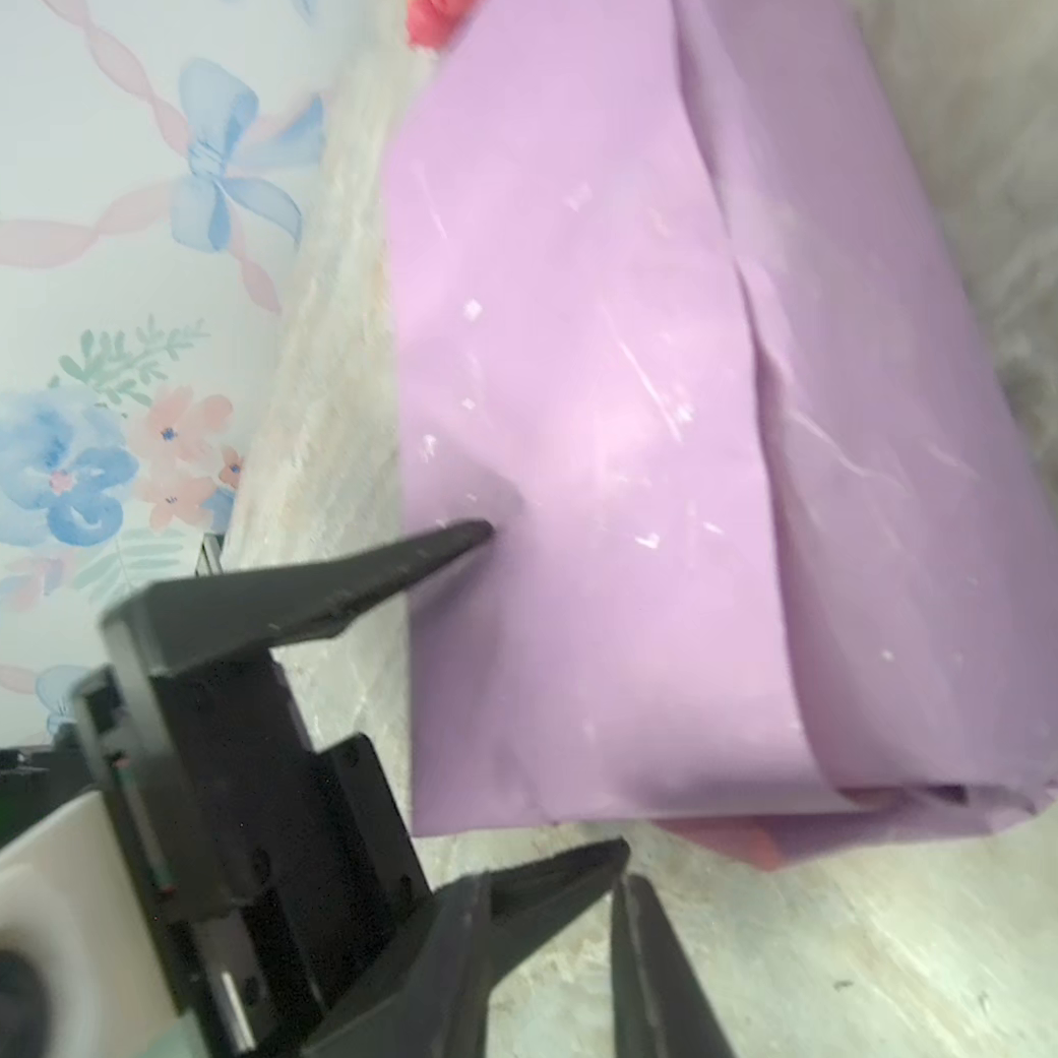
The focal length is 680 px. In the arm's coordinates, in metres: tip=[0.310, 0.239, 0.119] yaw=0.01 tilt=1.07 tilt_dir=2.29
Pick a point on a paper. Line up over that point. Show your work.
Paper: at (761, 635)
Where the gripper would land: (890, 828)
Offset right in the image ≈ 0.023 m (as if seen from straight overhead; perspective puts the point's pixel left of the landing spot)
Offset up in the image ≈ 0.035 m
Image right, in the arm's axes = (cos(yaw), sin(yaw)) = (cos(0.01), sin(0.01)) = (1.000, 0.010)
Image up, in the arm's axes = (-sin(yaw), cos(yaw)) = (-0.010, 1.000)
Move = offset right × image right + offset up × image up = 0.023 × (1.000, 0.010) + 0.035 × (-0.010, 1.000) = (0.023, 0.035) m
New position = tip + move = (0.310, 0.239) + (0.023, 0.035) = (0.333, 0.274) m
Distance to move = √(0.023² + 0.035²) = 0.042 m
Lined up before moving (within 0.02 m)? 0.042 ≥ 0.02, so no
